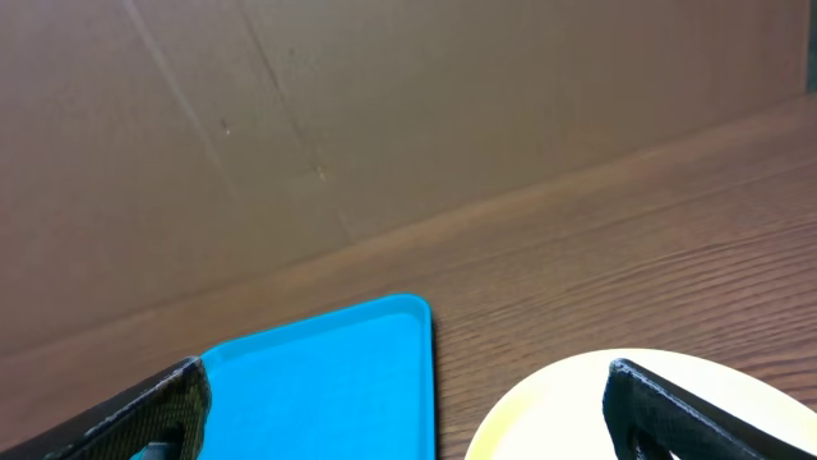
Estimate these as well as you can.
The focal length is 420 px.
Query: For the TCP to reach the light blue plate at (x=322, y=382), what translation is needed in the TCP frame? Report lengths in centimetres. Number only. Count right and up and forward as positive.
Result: -7.8, -21.9, 21.8
